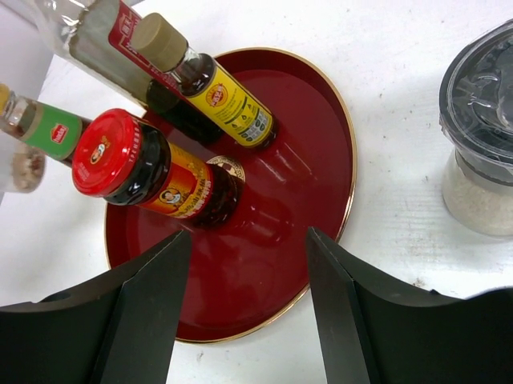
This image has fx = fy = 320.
[request] How much distance separates the camera from the small amber bottle at (205, 83)? (Unit: centimeters) Tell me briefly.
[reply] Its depth is about 23.2 cm.
[request] Work out how far left or right the small amber bottle at (205, 83) is from the claw. (Unit: centimeters) Tell me briefly.
[reply] Should be 3.3 cm left.
